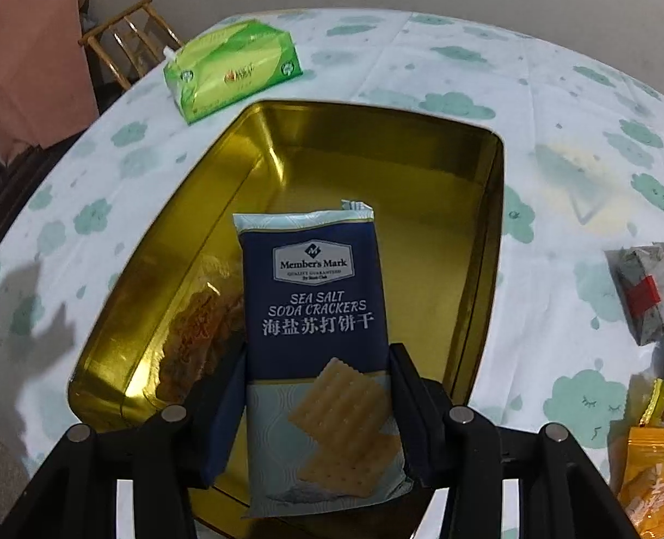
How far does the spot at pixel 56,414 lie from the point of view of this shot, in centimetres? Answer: 16.7
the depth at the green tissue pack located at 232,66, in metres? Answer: 0.272
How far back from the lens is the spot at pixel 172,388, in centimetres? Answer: 15.3
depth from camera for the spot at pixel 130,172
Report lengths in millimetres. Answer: 281
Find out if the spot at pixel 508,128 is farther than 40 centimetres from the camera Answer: nope
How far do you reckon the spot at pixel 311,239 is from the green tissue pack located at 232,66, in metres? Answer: 0.253
